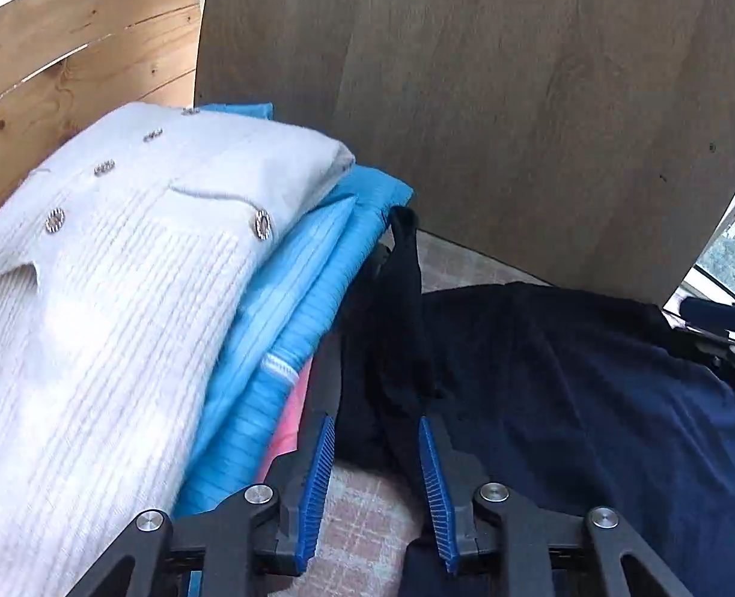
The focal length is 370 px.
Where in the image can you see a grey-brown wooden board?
(503, 99)

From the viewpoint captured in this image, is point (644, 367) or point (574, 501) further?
point (644, 367)

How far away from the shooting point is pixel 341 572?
0.525 feet

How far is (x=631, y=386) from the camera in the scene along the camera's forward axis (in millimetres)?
254

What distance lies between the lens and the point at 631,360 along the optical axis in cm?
27.6

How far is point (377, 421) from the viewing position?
0.21m

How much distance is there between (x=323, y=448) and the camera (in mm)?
100

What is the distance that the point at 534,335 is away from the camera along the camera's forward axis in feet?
0.88

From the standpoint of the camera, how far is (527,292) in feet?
1.00

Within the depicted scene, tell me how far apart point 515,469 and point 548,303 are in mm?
159

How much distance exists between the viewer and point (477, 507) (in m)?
0.07

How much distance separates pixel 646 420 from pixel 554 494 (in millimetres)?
118

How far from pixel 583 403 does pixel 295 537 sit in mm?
256

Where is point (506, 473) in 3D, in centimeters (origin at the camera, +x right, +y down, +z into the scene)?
(8.8, 11.1, 20.5)

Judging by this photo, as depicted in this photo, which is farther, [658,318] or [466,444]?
[658,318]

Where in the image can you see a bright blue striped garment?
[299, 303]

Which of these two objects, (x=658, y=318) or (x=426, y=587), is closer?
(x=426, y=587)

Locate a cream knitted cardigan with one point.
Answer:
(101, 291)

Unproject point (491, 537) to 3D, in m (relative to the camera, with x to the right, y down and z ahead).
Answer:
(0.026, 0.050, 0.063)

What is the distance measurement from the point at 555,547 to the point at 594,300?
1.051 feet
